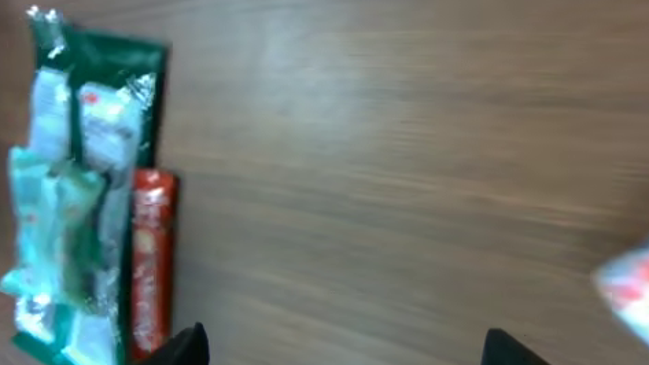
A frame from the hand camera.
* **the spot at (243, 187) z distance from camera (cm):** 28.6
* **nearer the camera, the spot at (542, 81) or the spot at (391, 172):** spot at (542, 81)
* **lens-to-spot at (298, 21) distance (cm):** 25.2
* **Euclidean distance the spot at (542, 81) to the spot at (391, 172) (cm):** 8.3
